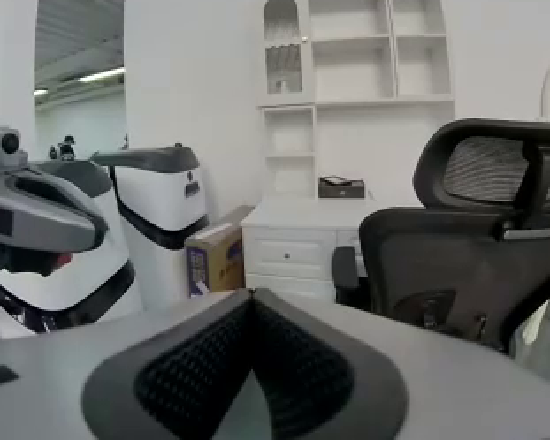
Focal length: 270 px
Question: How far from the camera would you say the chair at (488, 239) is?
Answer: 14.9 inches

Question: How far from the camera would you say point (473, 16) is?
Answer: 40.4 inches

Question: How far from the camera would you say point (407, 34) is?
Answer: 40.1 inches

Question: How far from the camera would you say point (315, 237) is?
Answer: 41.3 inches

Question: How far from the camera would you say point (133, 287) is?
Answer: 38.7 inches

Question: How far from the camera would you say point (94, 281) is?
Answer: 30.0 inches

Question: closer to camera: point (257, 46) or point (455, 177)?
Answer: point (455, 177)

